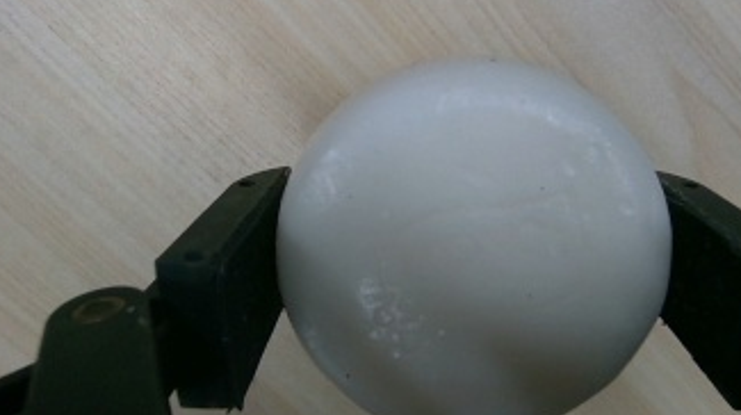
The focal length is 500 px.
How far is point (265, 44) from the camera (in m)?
0.134
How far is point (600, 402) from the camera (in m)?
0.157
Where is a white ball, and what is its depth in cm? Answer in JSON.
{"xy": [475, 229], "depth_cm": 7.2}
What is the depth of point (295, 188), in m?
0.078
